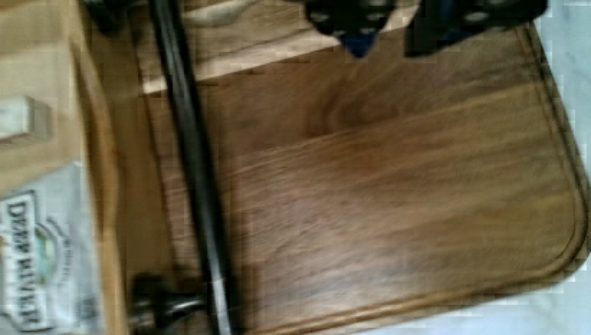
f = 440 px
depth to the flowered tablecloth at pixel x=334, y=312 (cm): not in frame
handle (x, y): x=193, y=160
distance point x=452, y=273 to point x=457, y=173 (cm): 7.6
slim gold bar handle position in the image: not found
camera-to-tray at pixel x=391, y=196 distance (cm): 34.4
